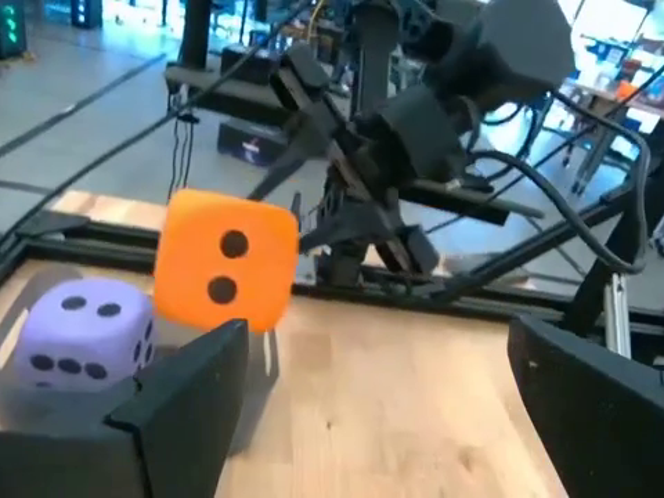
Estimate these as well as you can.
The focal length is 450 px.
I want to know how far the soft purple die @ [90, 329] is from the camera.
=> 32.4 cm
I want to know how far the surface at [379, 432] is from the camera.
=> 41.0 cm
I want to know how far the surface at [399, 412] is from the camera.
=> 43.6 cm
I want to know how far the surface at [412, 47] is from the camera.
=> 34.8 cm
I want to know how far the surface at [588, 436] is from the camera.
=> 7.7 cm
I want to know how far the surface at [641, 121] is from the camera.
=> 374.9 cm
